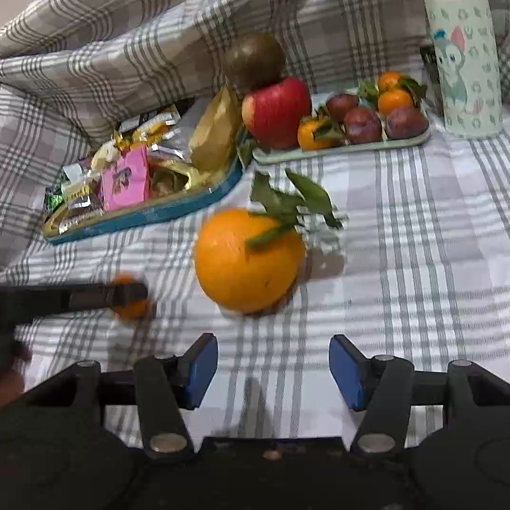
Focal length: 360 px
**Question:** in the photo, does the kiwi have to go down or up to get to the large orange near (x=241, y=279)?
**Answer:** down

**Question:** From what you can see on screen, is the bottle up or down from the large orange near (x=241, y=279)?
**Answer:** up

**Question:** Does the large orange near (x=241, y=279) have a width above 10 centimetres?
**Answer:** no

